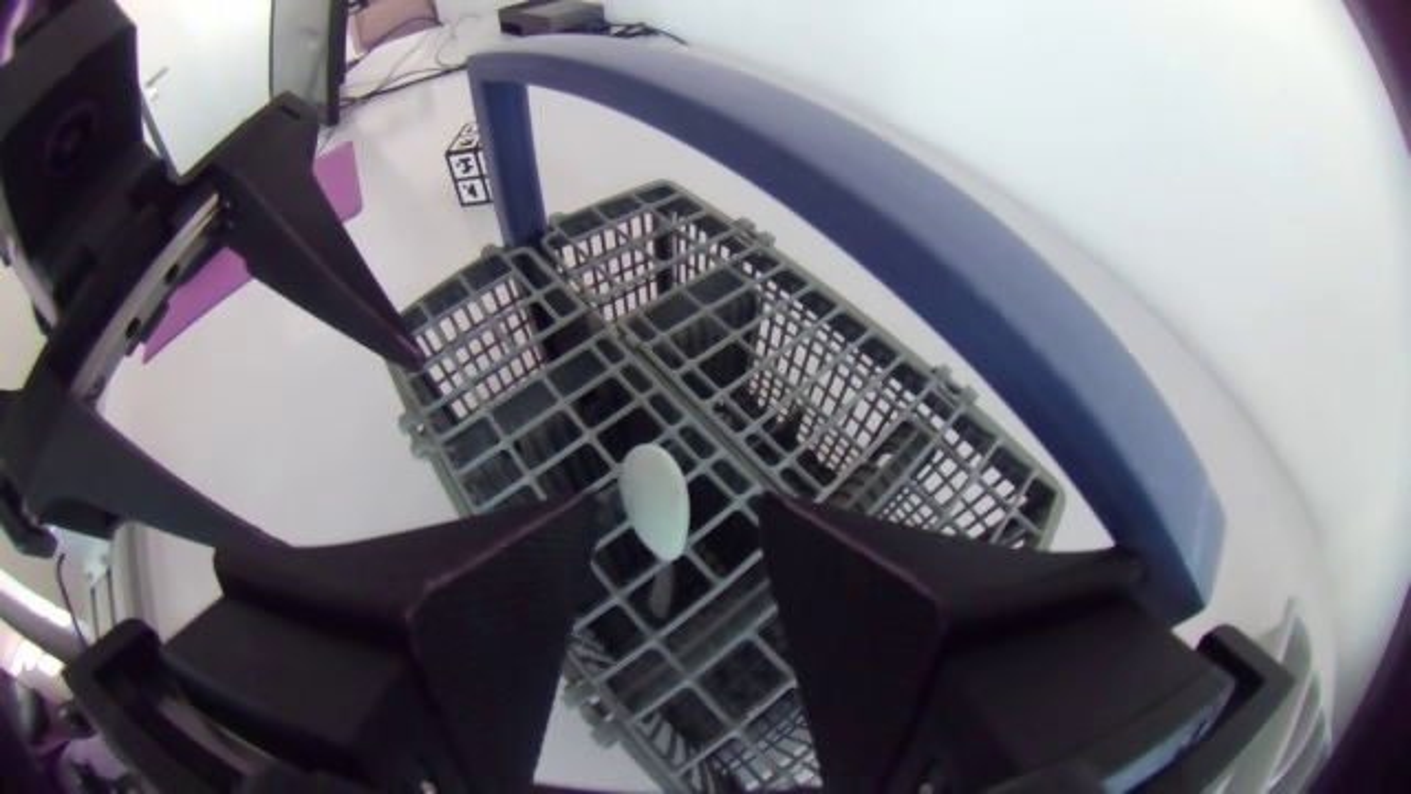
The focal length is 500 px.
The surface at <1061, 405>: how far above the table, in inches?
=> It's 8 inches up.
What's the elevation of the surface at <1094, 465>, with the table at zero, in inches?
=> It's 8 inches up.
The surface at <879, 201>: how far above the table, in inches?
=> It's 9 inches up.
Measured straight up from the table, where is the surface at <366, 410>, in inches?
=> Its height is 0 inches.
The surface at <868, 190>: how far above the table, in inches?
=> It's 9 inches up.
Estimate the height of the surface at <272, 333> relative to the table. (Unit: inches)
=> Its height is 0 inches.
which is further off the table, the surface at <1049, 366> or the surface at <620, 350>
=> The surface at <1049, 366> is higher.
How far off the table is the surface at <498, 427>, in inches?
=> Its height is 5 inches.
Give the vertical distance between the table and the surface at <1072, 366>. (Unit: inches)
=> It's 8 inches up.
